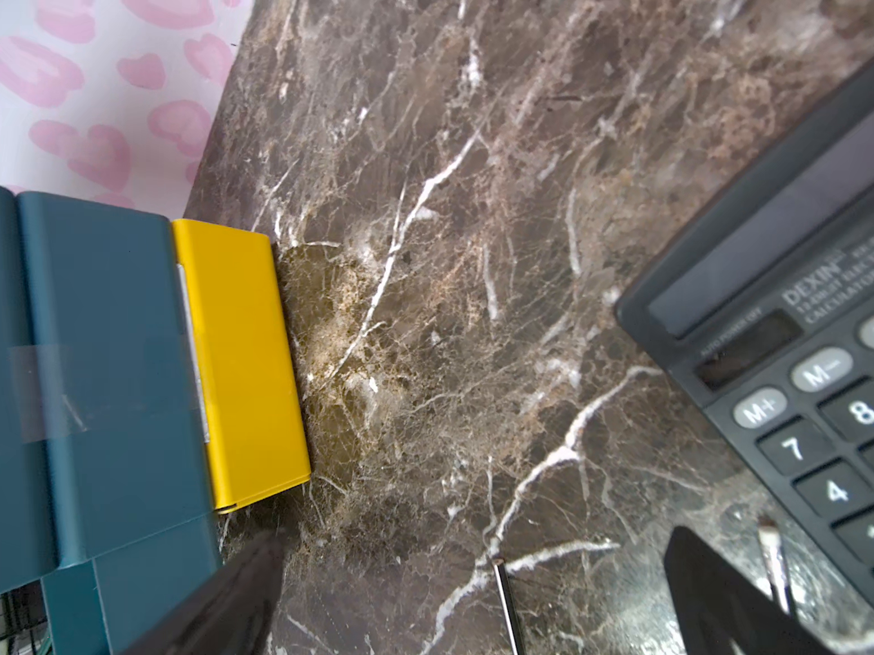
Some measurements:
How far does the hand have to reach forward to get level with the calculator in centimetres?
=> Around 6 cm.
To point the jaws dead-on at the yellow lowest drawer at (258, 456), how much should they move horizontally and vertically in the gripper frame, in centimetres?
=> Left: 15 cm, down: 11 cm.
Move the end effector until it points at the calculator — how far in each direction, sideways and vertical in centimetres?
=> Right: 12 cm, up: 4 cm.
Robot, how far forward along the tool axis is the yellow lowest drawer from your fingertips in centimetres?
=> Around 15 cm.
